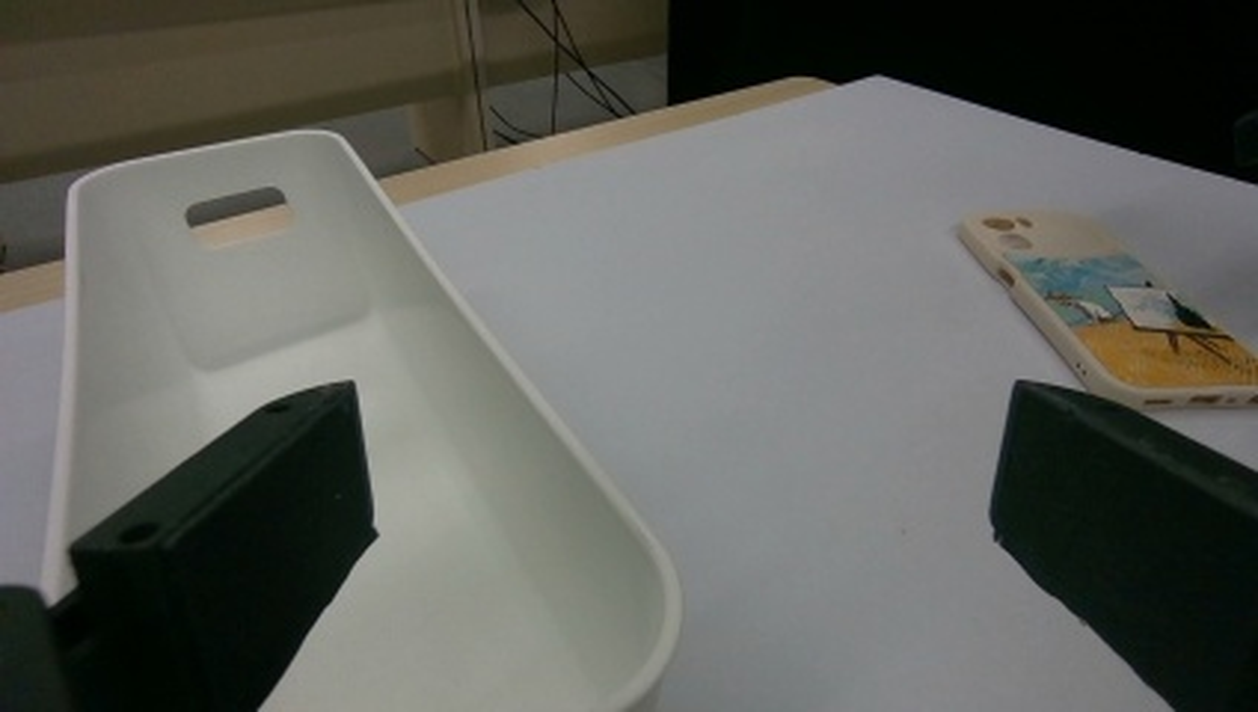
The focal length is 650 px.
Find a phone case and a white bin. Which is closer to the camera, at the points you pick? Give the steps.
Phone case: at (1155, 357), depth ≈ 29.0 cm
White bin: at (505, 609), depth ≈ 21.0 cm
Compare the depths: 21.0 < 29.0
Closer: white bin
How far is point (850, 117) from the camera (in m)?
0.57
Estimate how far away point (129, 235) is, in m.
0.26
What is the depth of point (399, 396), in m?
0.29
